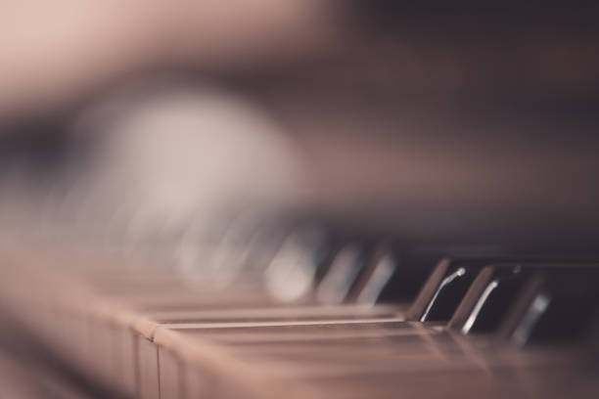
[INFO] the piano key at (343, 274) depth: 33.2 centimetres
[INFO] nearest pick (the black piano key at (444, 289), pixel (534, 30)): the black piano key at (444, 289)
[INFO] camera depth of pixel (597, 21): 30.6 centimetres
[INFO] estimated depth of pixel (346, 161): 43.4 centimetres
[INFO] the piano key at (343, 274) to the black piano key at (444, 289) straight line: 6.5 centimetres
